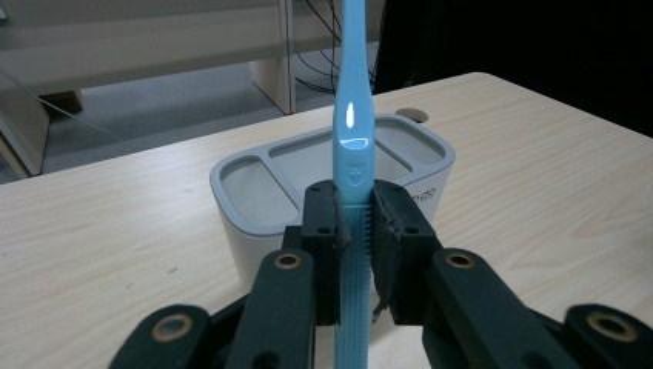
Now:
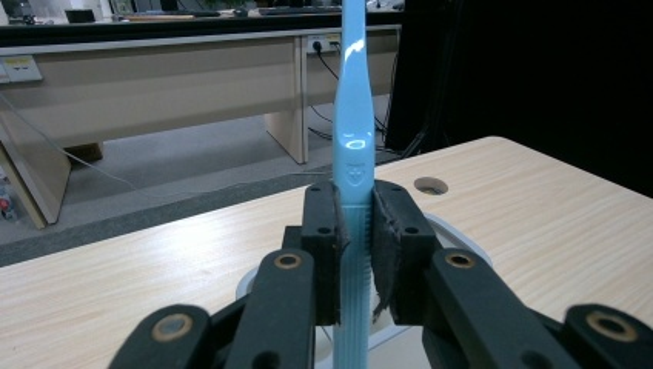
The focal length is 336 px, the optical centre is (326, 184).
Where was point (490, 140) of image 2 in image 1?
[474, 76]
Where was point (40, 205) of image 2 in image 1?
[21, 156]
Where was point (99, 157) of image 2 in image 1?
[79, 109]
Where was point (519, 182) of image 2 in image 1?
[498, 112]
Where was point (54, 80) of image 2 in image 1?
[20, 20]
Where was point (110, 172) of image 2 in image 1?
[92, 123]
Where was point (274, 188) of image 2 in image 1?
hidden
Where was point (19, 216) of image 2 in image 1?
[1, 168]
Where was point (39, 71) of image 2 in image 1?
[2, 9]
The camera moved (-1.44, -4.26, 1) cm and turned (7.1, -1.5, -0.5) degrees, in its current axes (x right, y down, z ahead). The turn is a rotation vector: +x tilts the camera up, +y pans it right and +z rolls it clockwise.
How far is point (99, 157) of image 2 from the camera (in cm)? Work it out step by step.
In image 1: (79, 109)
Lens distortion: small
Corrected for the turn = (79, 109) rotated by (-7.1, 1.5, 0.5) degrees = (97, 151)
Disparity in y = 151 − 157 = -6 px, too small to triangulate
Depth by eye ≈ 187.4 cm
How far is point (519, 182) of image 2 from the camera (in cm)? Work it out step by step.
In image 1: (498, 112)
Lens distortion: small
Corrected for the turn = (498, 112) rotated by (-7.1, 1.5, 0.5) degrees = (506, 155)
Disparity in y = 155 − 182 = -27 px
Pixels from centre = 155 − 184 = -29 px
Depth = (focal length × move down − pixels from centre × move ahead) ÷ disparity = (336 × (-4.26) − (-29) × 1) ÷ (-27) = (-1431.36 − (-29)) ÷ (-27) = -1402.36 ÷ (-27) = 51.9 cm
